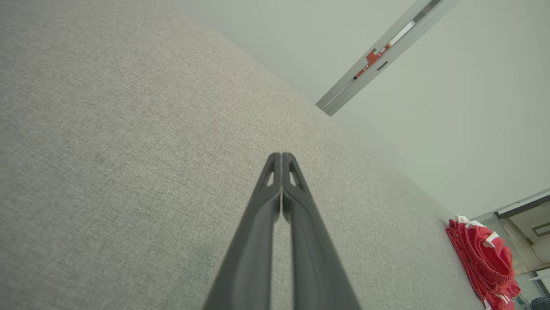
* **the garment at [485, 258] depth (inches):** 15.6
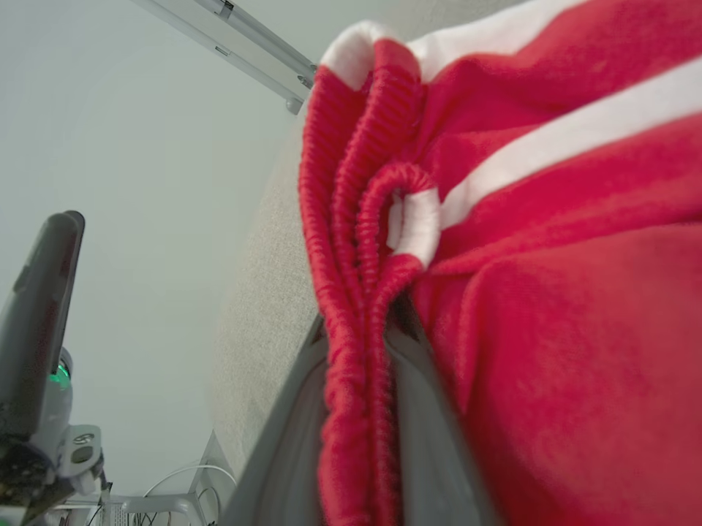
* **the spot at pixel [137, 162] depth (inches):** 33.1
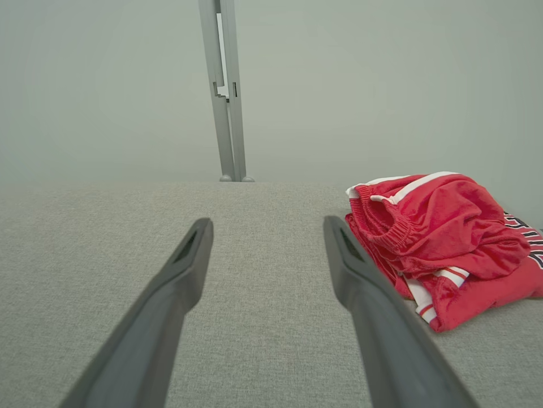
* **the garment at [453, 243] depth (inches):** 11.2
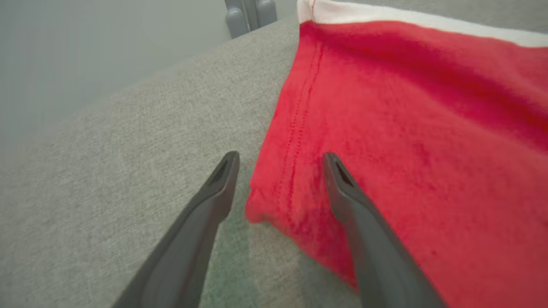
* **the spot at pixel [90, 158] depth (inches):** 5.5
